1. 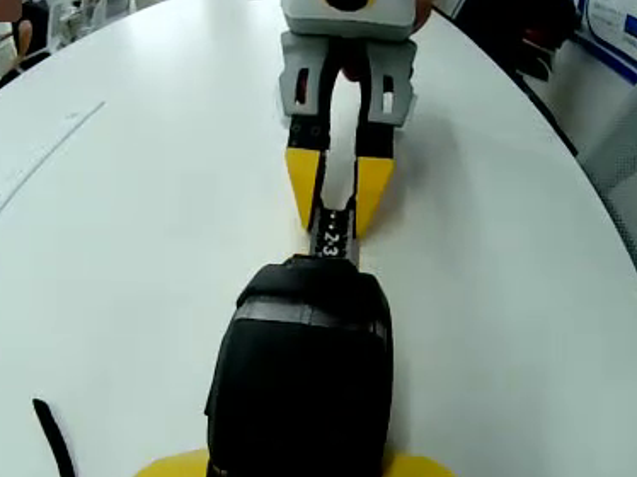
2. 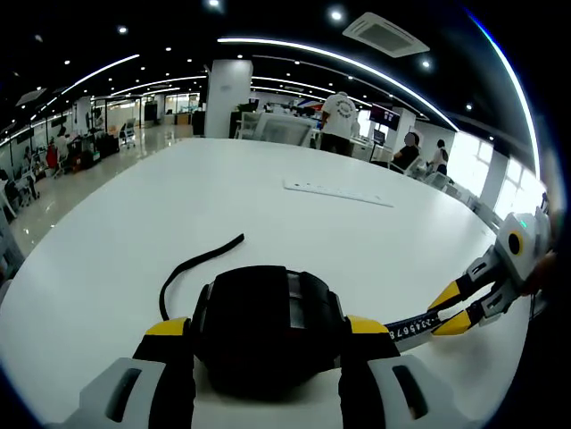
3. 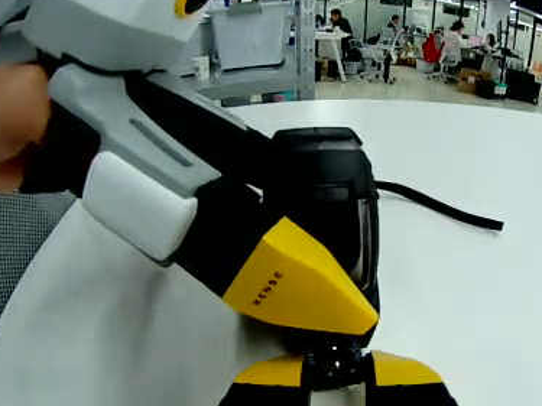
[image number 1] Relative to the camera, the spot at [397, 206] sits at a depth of 242 mm.
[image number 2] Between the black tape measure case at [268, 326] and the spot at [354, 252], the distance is 212 mm.
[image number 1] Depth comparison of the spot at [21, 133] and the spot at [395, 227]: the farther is the spot at [21, 133].
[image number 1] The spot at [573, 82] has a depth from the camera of 1437 mm.
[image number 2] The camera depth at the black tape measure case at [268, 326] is 65 mm.
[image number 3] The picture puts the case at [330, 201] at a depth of 103 mm.
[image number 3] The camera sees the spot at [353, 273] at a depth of 105 mm.
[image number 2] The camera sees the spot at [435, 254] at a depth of 276 mm.
